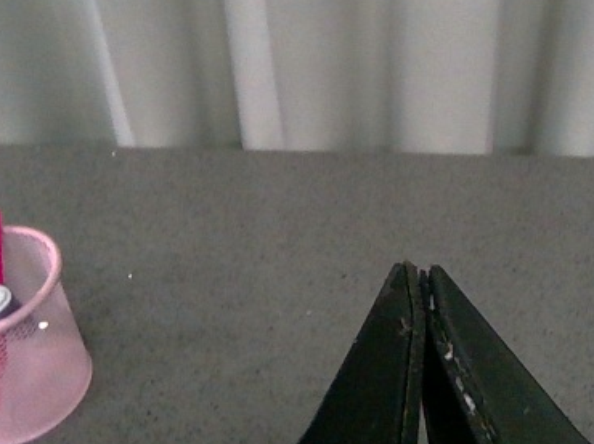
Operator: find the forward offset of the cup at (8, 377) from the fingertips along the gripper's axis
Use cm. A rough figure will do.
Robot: 16 cm
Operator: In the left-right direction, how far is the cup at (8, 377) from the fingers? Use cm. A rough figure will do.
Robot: 19 cm left
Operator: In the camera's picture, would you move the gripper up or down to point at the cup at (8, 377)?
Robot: down
